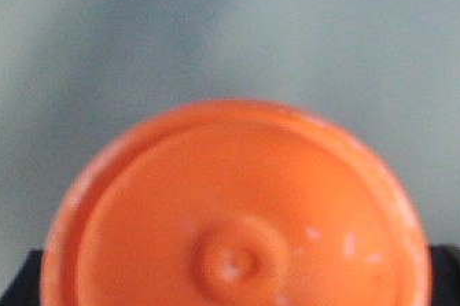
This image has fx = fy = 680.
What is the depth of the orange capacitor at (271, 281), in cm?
8.0
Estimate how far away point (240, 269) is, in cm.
8.3
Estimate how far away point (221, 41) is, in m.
0.220
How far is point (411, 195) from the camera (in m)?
0.197
